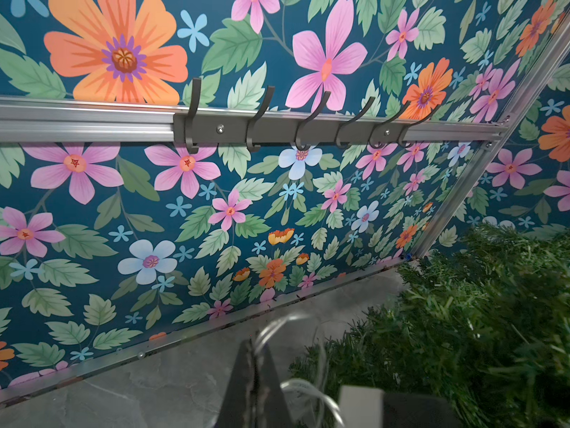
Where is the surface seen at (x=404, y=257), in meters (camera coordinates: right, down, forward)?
(0.407, 0.142, 0.884)

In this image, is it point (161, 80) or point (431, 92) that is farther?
point (431, 92)

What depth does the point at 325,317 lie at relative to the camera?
0.593 m

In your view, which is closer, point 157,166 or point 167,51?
point 167,51

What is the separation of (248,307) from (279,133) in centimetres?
40.0

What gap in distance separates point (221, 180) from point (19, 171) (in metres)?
0.226

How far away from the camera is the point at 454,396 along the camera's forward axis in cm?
19.3

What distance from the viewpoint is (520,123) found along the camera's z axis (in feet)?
2.241

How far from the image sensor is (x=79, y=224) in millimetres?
279

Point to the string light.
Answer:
[283, 322]

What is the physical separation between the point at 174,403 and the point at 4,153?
40.1 cm

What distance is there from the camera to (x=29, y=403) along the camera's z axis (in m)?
0.319

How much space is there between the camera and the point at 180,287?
42.6cm

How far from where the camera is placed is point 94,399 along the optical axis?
347 mm

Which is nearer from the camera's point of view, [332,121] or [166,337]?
[332,121]

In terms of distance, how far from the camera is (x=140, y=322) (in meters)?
0.417

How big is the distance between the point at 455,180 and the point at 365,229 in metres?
0.341

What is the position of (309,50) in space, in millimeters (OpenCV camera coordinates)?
(29, -200, 320)
